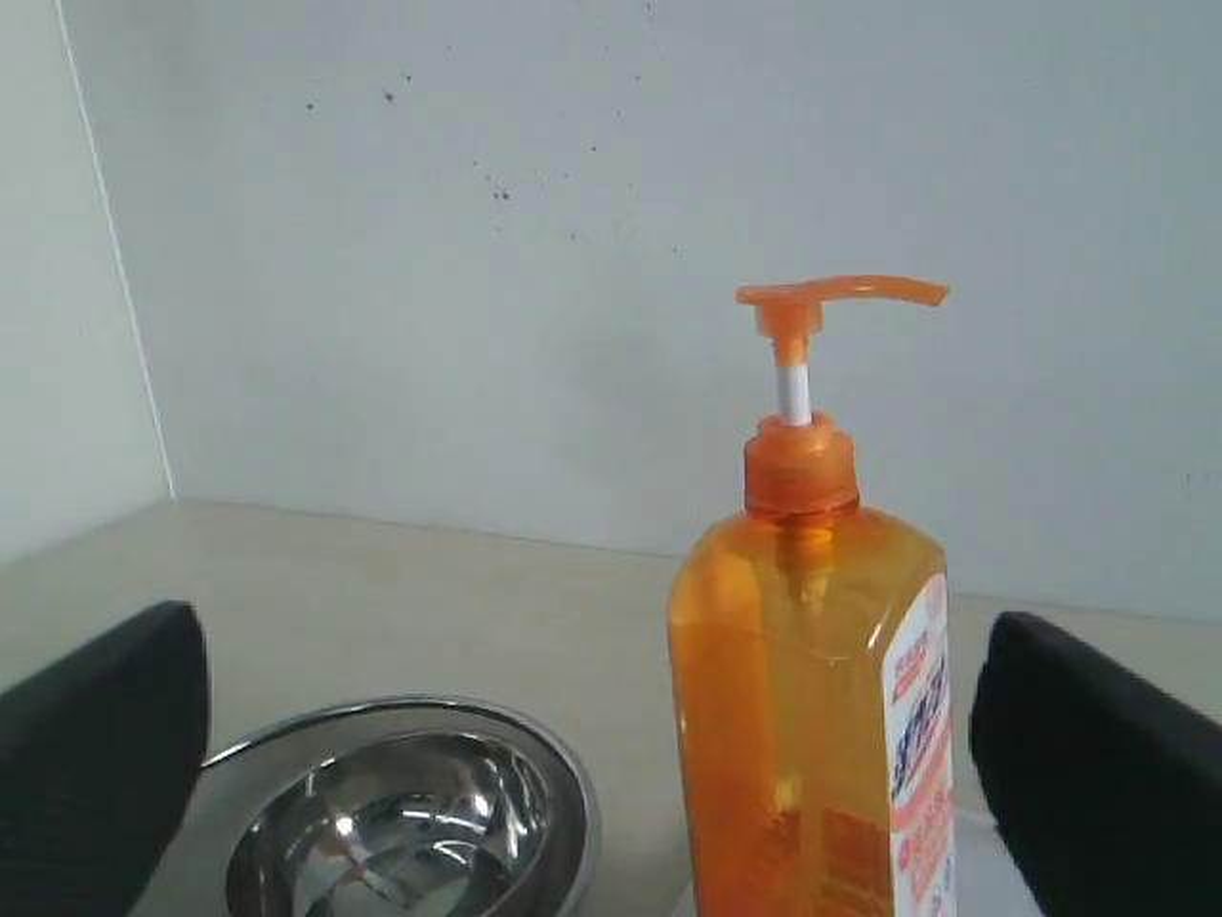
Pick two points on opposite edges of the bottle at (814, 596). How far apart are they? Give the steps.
Physical size ≈ 8.7 cm
Opposite edges: (670, 599), (945, 595)
Size in the image = √((945 − 670)² + (599 − 595)²) = 275 px
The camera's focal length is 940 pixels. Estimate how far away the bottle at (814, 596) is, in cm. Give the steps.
Depth = focal length × physical size / size in the image = 940 × 8.7 / 275 = 29.7 cm
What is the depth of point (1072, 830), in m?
0.100
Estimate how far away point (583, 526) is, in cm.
82.7
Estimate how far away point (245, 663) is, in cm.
70.5
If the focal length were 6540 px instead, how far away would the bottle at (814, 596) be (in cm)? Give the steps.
Depth = focal length × physical size / size in the image = 6540 × 8.7 / 275 = 206.9 cm
